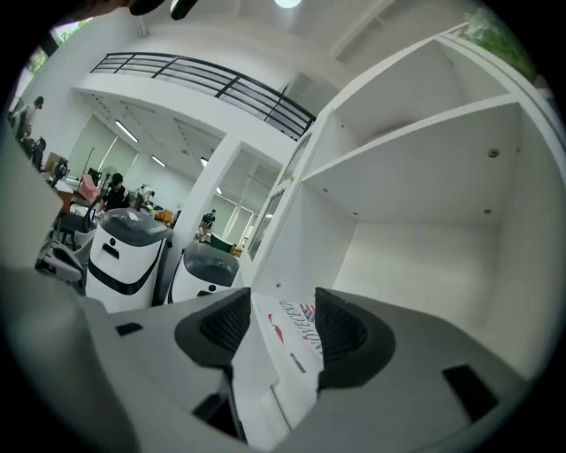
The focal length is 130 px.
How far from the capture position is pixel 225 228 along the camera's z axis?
5970mm

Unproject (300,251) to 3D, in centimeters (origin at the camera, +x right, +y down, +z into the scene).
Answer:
(4.5, 7.2, 33.6)

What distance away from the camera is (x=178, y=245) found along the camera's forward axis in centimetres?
126.5

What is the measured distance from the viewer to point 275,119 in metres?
1.911

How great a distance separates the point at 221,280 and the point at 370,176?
3.283ft

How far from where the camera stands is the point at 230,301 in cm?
6.7

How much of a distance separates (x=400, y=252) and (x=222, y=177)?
1.831 meters

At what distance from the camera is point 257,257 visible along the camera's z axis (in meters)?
0.326

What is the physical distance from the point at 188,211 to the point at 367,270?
5.396 ft

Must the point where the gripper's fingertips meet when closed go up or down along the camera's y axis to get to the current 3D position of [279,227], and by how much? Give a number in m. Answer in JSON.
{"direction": "up", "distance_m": 0.044}

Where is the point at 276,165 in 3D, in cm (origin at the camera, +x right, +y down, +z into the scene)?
(-8.6, -82.5, 177.4)

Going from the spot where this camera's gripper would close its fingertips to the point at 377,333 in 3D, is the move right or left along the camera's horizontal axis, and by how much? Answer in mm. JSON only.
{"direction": "right", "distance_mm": 45}

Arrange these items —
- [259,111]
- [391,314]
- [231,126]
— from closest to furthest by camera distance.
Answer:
[391,314], [231,126], [259,111]

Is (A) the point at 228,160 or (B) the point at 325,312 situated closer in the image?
(B) the point at 325,312

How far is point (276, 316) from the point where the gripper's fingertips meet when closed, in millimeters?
181

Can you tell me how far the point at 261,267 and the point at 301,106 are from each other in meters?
2.744

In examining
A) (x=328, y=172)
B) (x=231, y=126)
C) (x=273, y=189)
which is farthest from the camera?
(x=231, y=126)

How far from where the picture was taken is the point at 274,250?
1.024ft

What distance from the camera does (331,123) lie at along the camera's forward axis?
14.36 inches

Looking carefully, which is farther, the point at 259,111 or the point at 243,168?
the point at 243,168

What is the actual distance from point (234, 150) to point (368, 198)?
168.8 centimetres

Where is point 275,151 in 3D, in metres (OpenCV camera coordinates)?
(-0.094, -0.968, 1.658)

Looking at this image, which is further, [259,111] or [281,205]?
[259,111]

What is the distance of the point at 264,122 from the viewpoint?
1.574 metres

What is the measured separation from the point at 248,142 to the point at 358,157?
1.724 meters

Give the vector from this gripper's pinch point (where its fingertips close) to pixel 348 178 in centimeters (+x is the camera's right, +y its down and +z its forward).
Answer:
(13.3, -14.1, 12.8)

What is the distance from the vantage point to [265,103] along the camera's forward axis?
5.885 feet
